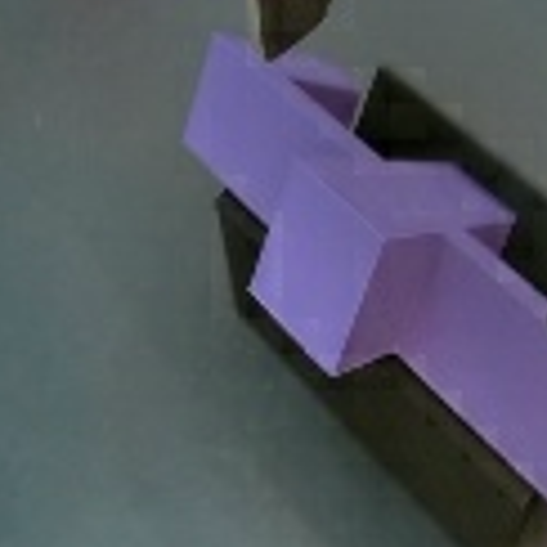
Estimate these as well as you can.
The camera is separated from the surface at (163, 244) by 29.0cm.
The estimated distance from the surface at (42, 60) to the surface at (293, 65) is 14.7cm.
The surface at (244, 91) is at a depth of 22.7cm.
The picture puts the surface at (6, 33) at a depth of 35.6cm.
